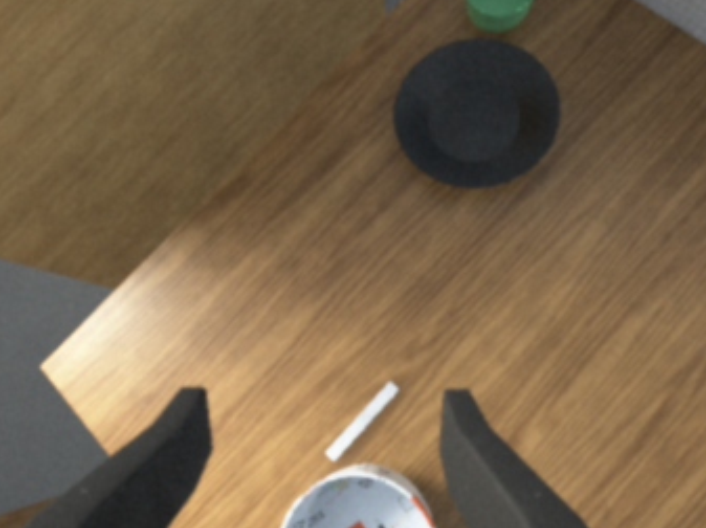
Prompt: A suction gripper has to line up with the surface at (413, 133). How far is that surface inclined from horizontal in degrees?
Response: 28

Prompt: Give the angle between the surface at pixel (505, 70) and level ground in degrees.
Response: 28

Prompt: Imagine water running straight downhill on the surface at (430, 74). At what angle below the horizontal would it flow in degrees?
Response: 28

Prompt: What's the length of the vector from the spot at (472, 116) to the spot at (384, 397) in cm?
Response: 29.8

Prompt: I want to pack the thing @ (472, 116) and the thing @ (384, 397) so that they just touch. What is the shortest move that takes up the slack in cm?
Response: 19.8

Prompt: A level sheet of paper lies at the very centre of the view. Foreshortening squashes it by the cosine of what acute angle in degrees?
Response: 16

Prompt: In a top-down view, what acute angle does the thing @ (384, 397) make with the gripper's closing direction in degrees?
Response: 47

